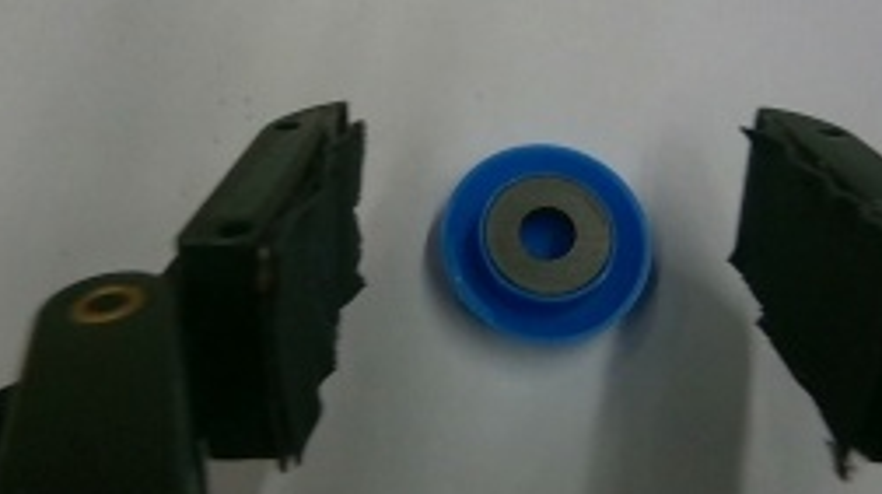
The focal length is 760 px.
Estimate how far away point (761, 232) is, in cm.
9.0
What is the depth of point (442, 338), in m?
0.106
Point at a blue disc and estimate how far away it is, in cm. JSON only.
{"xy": [554, 317], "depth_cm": 10.1}
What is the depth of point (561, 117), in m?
0.124
